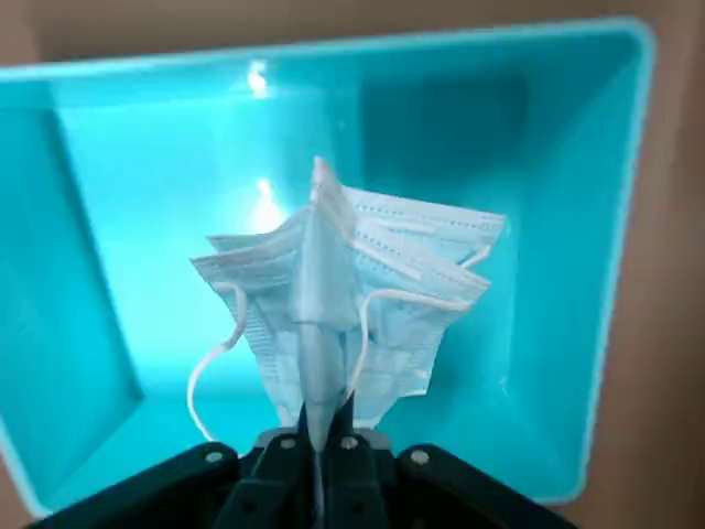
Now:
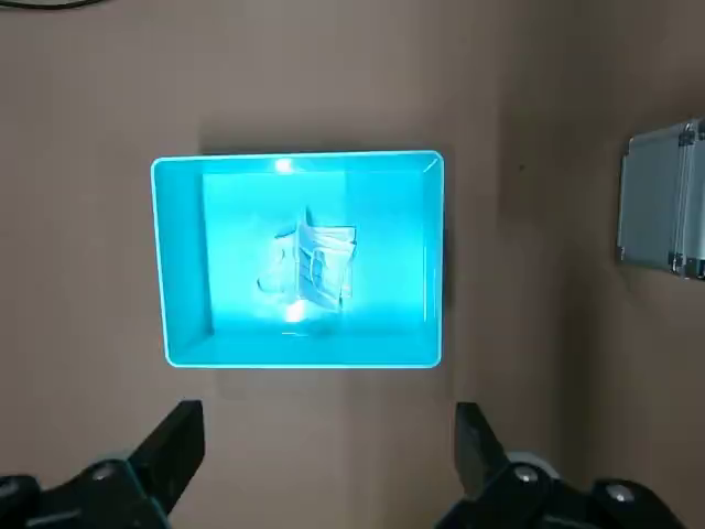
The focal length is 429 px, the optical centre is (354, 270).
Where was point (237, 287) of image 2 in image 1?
[174, 322]
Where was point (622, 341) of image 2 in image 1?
out of view
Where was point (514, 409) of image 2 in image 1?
[650, 481]
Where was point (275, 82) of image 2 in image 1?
out of view
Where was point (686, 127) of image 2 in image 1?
out of view
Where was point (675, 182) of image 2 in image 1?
out of view
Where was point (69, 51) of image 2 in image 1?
out of view
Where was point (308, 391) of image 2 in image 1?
hidden
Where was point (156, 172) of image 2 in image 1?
out of view
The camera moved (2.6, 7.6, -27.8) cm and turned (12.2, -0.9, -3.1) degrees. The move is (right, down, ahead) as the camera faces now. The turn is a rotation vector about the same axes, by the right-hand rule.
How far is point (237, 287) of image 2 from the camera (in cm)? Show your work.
Same point in image 1: (174, 322)
Lens distortion: small
Corrected for the turn = (174, 322) rotated by (-12.2, 0.9, 3.1) degrees = (168, 408)
Shift in y = 408 − 287 = 121 px
Pixels from centre = 408 − 270 = 138 px
Depth = (focal length × move down − pixels from centre × move ahead) / shift = (429 × 7.6 − 138 × (-27.8)) / 121 = (3260.4 − (-3836.4)) / 121 = 7096.8 / 121 = 58.7 cm
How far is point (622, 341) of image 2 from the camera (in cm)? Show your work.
Same point in image 1: out of view, so can't triangulate
Depth ≈ 57.3 cm
